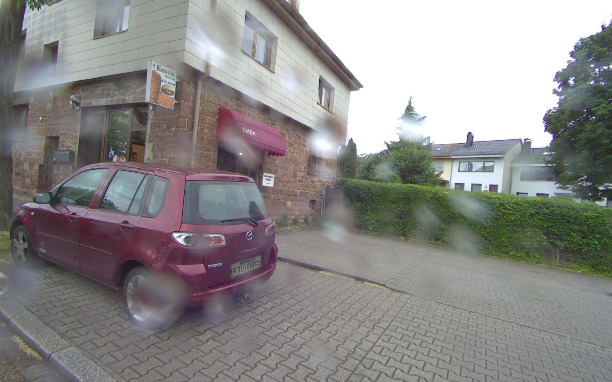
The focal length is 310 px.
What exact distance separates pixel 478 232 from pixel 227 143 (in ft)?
29.5

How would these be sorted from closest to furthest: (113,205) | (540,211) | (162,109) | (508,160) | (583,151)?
(113,205) → (162,109) → (540,211) → (583,151) → (508,160)

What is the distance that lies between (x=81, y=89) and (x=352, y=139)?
33020 mm

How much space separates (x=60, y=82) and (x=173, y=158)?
5597 mm

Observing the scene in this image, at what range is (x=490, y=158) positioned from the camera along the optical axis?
37.5 metres

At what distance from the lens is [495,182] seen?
3693cm

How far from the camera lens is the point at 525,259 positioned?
403 inches

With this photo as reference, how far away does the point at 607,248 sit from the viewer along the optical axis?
30.9ft

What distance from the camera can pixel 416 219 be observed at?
39.6 ft

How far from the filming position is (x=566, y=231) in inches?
391

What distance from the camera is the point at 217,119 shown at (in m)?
8.40

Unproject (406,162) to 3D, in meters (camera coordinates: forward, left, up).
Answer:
(18.13, -5.74, 2.04)

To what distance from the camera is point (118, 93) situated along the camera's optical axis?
28.4 feet

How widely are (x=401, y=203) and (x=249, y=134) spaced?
6.76m

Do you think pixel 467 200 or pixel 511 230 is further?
pixel 467 200

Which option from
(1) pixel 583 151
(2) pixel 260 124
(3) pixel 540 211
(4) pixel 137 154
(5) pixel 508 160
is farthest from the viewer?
(5) pixel 508 160

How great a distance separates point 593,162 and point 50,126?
3571cm

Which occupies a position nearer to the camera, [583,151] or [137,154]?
[137,154]

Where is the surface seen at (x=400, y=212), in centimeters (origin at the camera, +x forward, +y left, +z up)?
(1235, -364, -49)

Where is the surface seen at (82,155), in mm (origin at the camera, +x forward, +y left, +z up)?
(9643, 6903, 1299)

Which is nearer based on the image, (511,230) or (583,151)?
(511,230)

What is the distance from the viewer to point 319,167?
46.2ft

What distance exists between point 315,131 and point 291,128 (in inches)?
75.6
